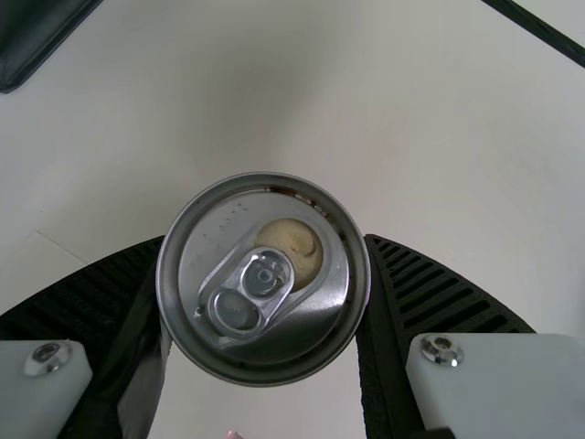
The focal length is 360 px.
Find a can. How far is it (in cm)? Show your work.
Pixel: (262, 267)
Edges: (156, 279), (369, 279)
Size in pixels = 369 - 156 = 213 px
Real size ≈ 5.8 cm
Depth = focal length × real size / size in pixels = 360 × 5.8 / 213 = 9.8 cm
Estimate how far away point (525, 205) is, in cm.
27.0
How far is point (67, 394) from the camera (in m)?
0.063
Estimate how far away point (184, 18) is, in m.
0.259
